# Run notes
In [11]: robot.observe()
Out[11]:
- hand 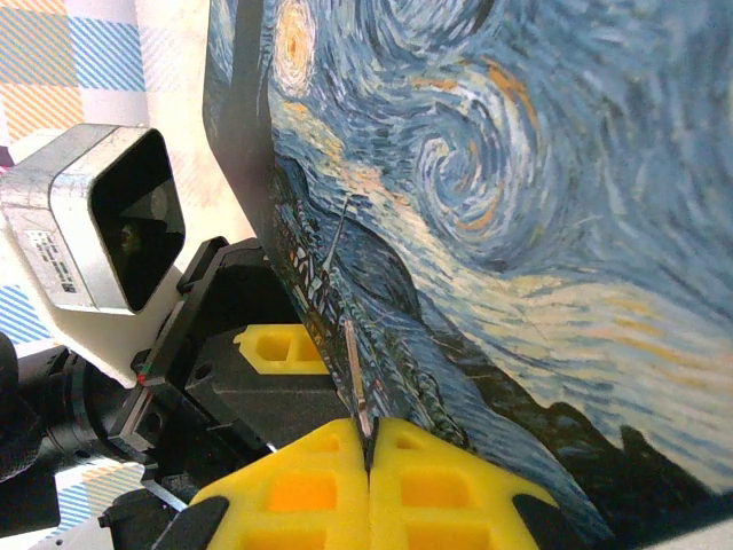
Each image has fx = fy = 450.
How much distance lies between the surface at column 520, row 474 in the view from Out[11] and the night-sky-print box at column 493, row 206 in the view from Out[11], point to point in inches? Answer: 1.6 inches
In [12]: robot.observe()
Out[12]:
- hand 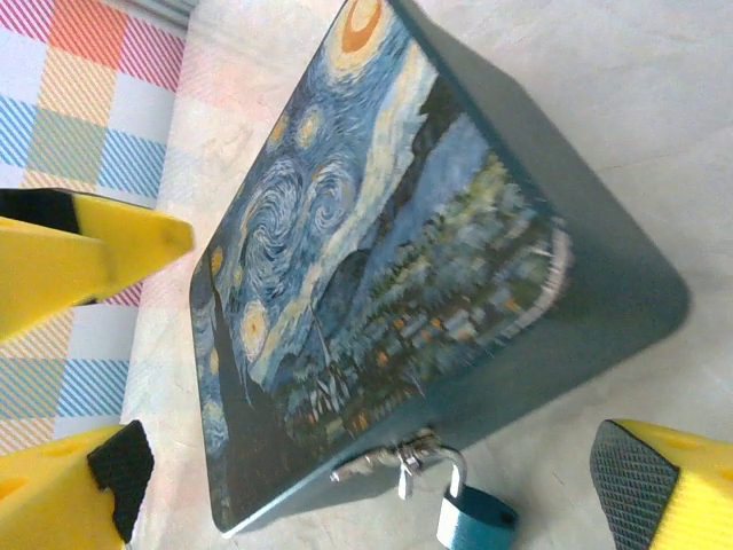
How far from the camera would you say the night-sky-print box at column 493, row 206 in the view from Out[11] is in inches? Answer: 2.5 inches
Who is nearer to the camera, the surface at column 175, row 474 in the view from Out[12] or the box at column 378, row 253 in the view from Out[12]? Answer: The box at column 378, row 253 in the view from Out[12]
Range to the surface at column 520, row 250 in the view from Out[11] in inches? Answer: 2.4 inches
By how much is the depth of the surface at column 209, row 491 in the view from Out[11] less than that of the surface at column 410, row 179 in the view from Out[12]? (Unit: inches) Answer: 1.9 inches
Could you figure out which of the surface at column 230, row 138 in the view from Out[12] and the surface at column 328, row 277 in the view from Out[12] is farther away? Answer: The surface at column 230, row 138 in the view from Out[12]
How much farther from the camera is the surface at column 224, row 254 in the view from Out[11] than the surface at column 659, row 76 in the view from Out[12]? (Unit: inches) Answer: 1.4 inches
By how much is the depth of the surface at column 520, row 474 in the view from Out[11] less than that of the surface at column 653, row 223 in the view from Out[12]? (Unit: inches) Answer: 2.6 inches
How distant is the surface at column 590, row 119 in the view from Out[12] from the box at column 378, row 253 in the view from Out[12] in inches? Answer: 3.9 inches
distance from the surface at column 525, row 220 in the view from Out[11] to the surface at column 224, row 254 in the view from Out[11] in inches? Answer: 5.5 inches
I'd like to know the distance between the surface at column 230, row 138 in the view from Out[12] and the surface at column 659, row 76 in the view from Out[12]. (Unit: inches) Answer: 15.1 inches
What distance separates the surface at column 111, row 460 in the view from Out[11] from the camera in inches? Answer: 7.0 inches
